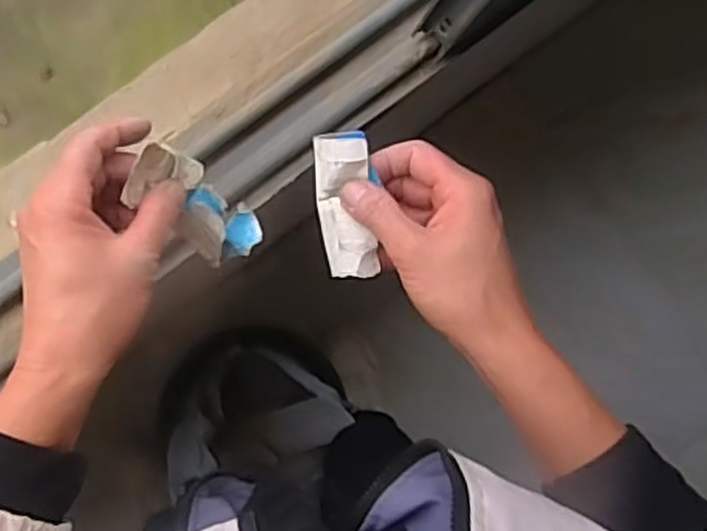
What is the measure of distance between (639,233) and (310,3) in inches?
57.18

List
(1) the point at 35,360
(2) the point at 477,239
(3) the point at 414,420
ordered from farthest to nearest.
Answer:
(3) the point at 414,420
(2) the point at 477,239
(1) the point at 35,360

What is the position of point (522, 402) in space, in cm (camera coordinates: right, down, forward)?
(8.8, 7.1, 41.2)

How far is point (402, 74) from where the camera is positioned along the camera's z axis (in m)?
0.581

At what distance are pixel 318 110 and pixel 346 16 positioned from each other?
78 mm

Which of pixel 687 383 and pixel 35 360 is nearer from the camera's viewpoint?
pixel 35 360

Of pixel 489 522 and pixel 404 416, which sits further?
pixel 404 416

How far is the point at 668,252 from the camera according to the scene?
188.8 cm

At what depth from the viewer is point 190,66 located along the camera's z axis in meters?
0.583

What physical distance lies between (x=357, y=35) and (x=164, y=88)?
15.3cm

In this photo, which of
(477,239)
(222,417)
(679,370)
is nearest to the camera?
(477,239)

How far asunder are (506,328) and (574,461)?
0.250 ft

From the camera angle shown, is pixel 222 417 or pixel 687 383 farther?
pixel 687 383

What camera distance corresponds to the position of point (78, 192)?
39.0 centimetres

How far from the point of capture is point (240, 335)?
3.610 ft

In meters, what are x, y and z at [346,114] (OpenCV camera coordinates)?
(-0.006, -0.117, 0.584)

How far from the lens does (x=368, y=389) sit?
143.3 cm

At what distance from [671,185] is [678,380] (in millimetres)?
462

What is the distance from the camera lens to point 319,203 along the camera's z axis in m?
0.464

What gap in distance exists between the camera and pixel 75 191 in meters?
0.388

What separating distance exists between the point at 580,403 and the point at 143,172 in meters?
0.267

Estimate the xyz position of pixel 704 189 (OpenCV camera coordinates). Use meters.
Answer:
(0.807, -0.182, 1.804)

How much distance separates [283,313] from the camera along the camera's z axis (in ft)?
4.969
